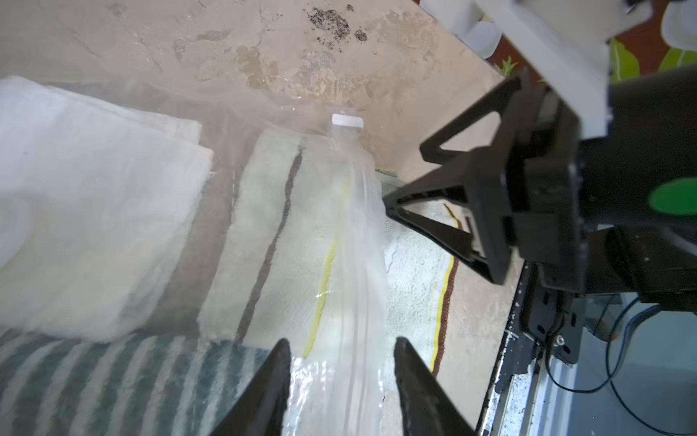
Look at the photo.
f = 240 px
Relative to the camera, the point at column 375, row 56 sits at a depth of 33.8 cm.
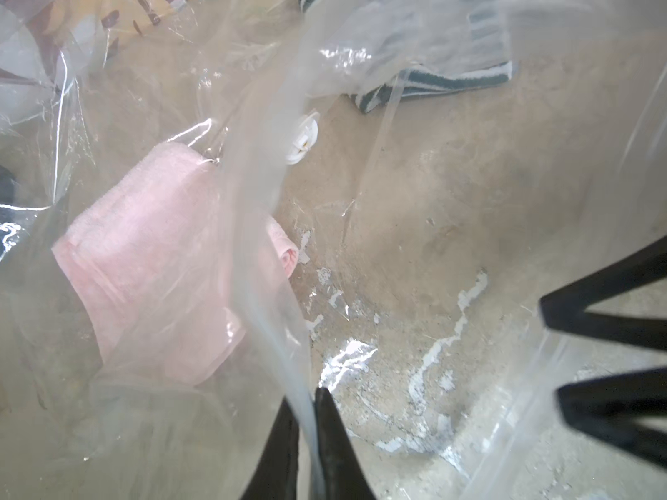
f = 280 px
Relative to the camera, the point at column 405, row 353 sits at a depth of 24.1 cm.
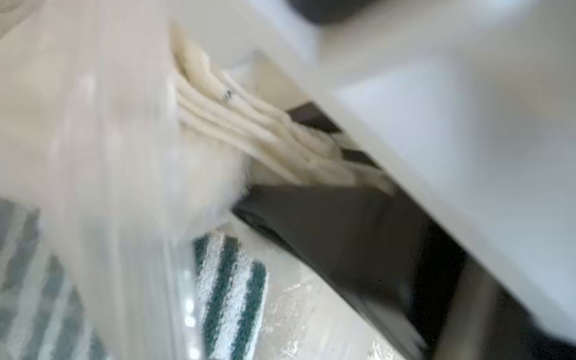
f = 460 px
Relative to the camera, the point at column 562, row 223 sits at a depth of 8.6 cm.
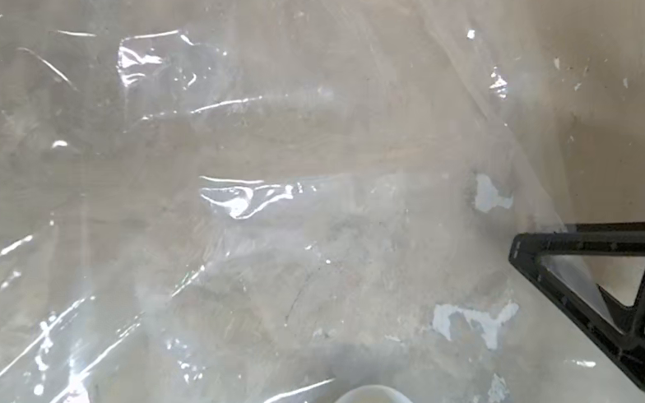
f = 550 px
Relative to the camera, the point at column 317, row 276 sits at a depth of 26.2 cm.
